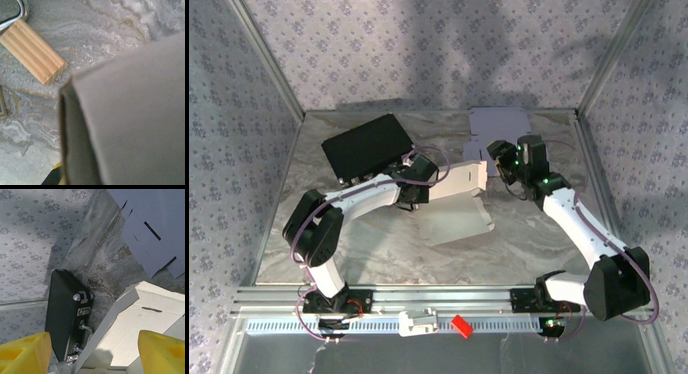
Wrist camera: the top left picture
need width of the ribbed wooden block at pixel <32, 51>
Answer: 3.0 cm
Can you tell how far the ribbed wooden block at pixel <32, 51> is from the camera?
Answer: 13.8 cm
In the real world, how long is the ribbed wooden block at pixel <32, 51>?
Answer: 6.1 cm
